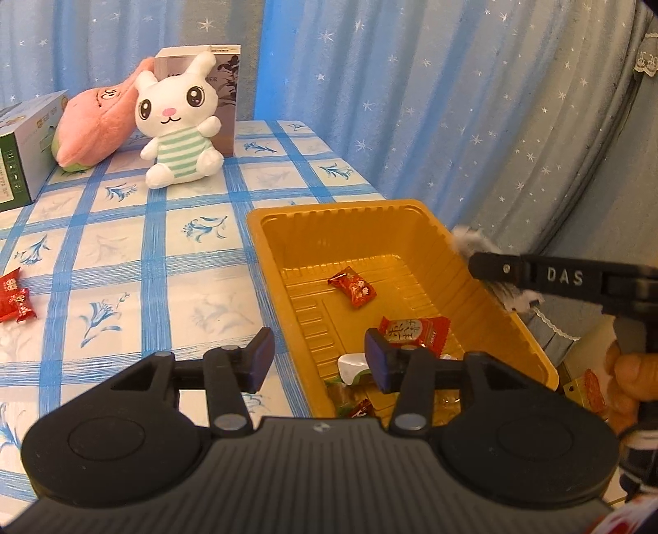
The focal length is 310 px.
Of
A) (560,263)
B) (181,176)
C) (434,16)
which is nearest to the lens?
(560,263)

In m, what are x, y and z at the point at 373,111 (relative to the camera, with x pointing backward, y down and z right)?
(-0.689, -0.365, 0.129)

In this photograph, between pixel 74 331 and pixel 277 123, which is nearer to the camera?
pixel 74 331

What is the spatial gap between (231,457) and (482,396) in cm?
6.0

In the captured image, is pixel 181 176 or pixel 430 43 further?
pixel 430 43

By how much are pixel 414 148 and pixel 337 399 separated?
2.280 ft

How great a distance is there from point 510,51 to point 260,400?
97.2 cm

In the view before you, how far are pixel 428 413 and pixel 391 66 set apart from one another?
75.0 centimetres

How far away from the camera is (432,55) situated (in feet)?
1.824

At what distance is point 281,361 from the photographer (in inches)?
10.16

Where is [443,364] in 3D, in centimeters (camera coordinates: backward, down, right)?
(-8.9, 3.4, 4.0)

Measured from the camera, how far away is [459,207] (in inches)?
38.09

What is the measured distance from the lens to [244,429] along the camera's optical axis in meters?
0.057

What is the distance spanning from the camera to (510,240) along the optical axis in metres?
1.044

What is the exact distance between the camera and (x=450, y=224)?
1023 mm

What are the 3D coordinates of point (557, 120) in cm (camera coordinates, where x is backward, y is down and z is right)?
(-72.0, -46.7, 79.6)

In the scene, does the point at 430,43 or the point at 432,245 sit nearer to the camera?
the point at 432,245

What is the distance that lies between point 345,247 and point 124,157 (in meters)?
0.430

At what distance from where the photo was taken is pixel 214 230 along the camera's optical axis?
0.357 metres

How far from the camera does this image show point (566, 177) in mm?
816

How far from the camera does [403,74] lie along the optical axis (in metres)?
0.615

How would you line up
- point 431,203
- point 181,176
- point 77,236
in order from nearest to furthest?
1. point 77,236
2. point 181,176
3. point 431,203

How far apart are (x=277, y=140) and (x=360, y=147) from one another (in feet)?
0.865
